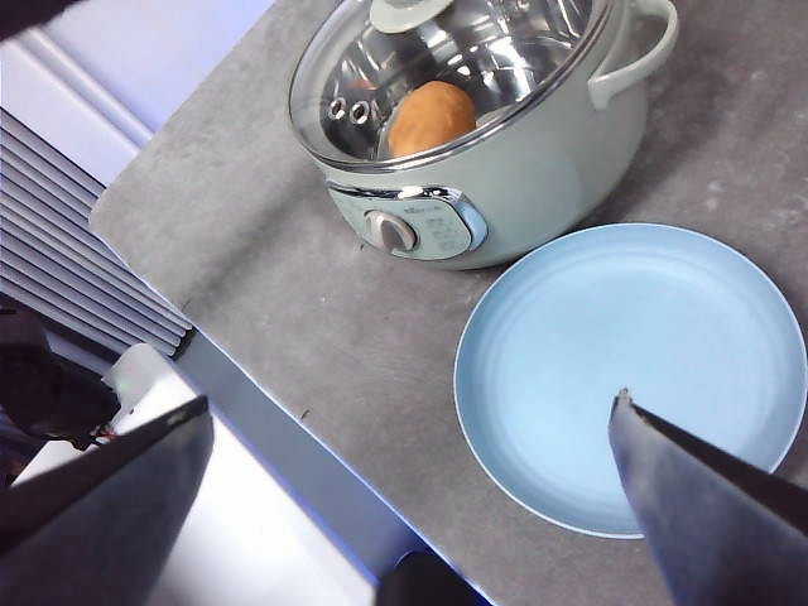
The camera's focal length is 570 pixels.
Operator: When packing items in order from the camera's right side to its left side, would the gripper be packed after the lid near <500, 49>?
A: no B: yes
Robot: B: yes
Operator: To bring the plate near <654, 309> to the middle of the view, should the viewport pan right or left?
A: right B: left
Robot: A: right
